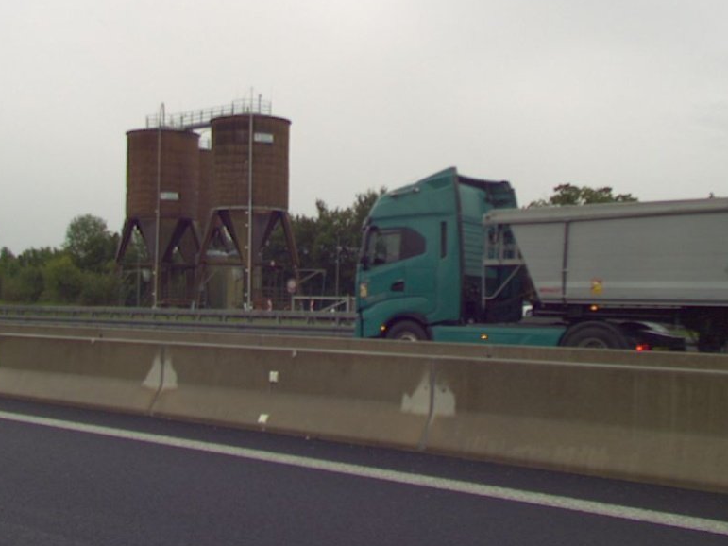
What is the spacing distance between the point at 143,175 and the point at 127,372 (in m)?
68.8

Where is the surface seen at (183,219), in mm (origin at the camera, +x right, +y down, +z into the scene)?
(-15191, -4345, 77919)

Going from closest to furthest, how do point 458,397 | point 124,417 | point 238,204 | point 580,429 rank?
1. point 580,429
2. point 458,397
3. point 124,417
4. point 238,204

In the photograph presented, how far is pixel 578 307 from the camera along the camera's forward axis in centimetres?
1941

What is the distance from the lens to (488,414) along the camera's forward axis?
7.97 meters

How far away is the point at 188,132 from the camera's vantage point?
78.4 m

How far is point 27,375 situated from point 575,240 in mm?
11207

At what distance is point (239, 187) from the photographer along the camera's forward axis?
70.5 m

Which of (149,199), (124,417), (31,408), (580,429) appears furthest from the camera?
(149,199)

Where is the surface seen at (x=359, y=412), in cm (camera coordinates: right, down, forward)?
(-6, 124, 869)

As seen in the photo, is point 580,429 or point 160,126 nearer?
point 580,429

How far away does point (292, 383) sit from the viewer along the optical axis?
9.19 meters

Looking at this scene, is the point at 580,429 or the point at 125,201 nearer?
the point at 580,429

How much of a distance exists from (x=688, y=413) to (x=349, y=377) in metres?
3.01

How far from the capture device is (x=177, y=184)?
77619 millimetres

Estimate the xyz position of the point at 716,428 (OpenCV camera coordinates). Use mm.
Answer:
(2453, 1062, 6951)

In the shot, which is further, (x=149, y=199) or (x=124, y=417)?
(x=149, y=199)

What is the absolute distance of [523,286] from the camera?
17.5 metres

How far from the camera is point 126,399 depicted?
1046cm

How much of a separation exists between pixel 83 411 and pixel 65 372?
0.72m

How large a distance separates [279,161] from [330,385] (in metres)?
64.0

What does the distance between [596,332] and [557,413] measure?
935cm

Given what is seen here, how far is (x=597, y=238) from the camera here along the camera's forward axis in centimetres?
1695
